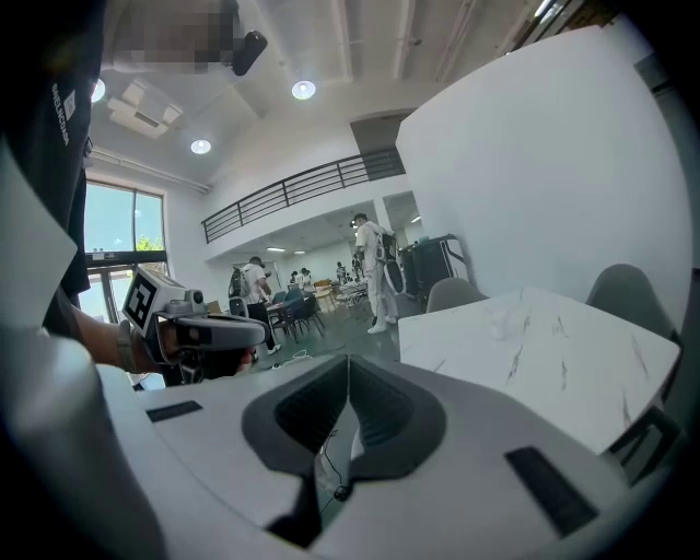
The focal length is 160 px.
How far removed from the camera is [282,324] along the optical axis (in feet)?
9.111

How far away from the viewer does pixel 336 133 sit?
3596 mm

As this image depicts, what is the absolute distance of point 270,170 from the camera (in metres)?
3.803

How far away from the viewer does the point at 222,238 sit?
405.8cm

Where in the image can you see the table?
[548,360]

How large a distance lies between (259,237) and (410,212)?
443.8 cm

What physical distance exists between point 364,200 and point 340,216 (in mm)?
815

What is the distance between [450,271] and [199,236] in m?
6.420

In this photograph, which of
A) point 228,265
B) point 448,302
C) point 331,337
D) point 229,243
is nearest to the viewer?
point 448,302

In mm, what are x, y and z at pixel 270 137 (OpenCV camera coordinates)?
(-2293, -3995, 3595)

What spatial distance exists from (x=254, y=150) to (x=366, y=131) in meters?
3.228

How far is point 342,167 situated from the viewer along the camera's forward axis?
12.282ft

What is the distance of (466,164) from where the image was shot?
1.553 meters

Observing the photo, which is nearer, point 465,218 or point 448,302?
point 448,302

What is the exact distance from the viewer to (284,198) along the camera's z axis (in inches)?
153.32

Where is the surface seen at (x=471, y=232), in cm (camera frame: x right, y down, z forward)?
(165.5, -61.6, 193.5)

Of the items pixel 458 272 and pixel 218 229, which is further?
pixel 218 229

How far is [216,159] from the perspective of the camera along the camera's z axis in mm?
3525
